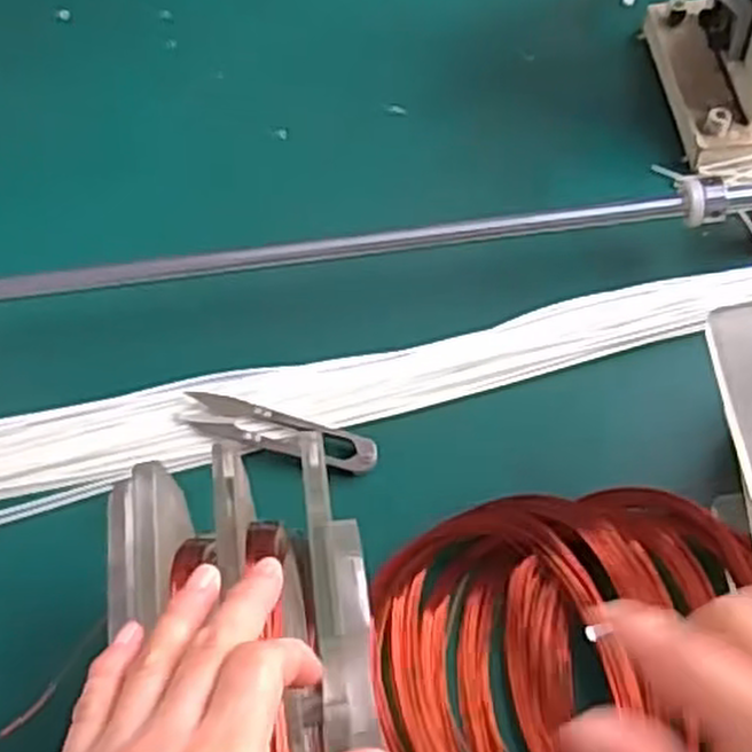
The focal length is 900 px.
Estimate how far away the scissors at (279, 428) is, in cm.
46.0
